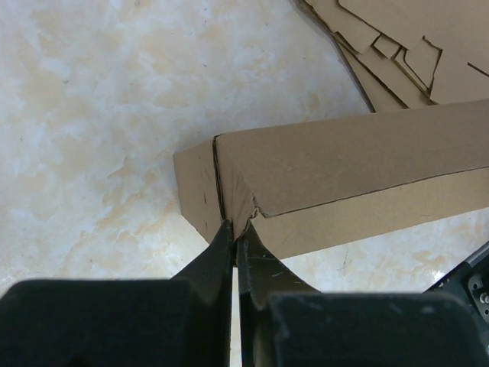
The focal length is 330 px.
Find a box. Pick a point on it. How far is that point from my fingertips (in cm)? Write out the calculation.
Where the fingertips would meet: at (237, 226), depth: about 14.9 cm
Box: at (332, 183), depth: about 14.7 cm
Forward = object depth - fingertip depth = 14.7 - 14.9 = -0.2 cm
Right of the fingertips: about 4.2 cm
Down from the fingertips: about -2.0 cm
Straight-line distance = sqrt(forward^2 + right^2 + down^2) = sqrt((-0.2)^2 + 4.2^2 + (-2.0)^2) = 4.7 cm
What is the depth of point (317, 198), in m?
0.139
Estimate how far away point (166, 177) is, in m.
0.323
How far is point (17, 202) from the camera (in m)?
0.288
